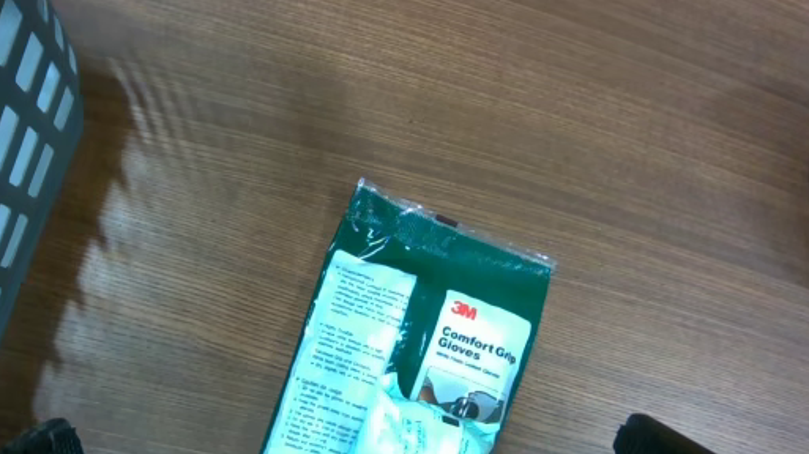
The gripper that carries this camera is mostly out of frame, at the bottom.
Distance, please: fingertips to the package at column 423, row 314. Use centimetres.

20.9

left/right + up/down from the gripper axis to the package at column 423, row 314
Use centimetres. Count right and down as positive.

(4.3, 8.5)

